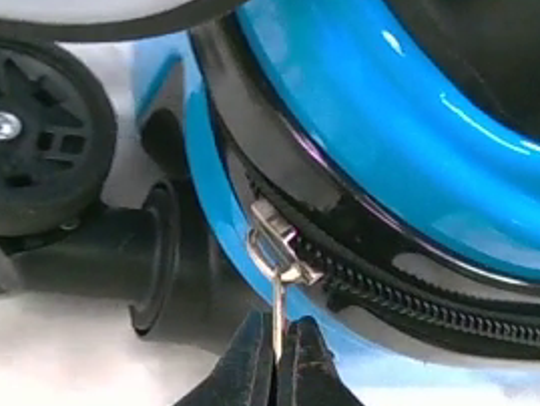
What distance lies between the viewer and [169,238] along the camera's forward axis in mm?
183

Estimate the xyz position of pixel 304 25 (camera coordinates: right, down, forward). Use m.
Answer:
(0.005, -0.026, 0.115)

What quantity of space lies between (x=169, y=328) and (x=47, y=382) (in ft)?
0.175

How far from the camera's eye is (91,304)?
23.4 cm

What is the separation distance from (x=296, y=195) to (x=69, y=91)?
7.8cm

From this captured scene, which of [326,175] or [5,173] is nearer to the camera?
[326,175]

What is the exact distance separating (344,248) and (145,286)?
0.072 meters

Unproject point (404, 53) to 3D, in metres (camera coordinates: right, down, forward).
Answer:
(0.019, -0.021, 0.109)

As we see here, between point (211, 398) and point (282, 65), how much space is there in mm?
51

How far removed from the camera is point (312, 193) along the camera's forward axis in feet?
0.422

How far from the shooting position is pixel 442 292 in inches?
5.31

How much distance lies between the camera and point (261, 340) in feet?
0.420

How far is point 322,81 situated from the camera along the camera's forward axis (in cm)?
11.7

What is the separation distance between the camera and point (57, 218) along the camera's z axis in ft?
0.580

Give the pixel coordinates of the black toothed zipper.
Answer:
(532, 330)

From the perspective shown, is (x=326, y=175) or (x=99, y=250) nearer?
(x=326, y=175)

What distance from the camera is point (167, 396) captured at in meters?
0.233
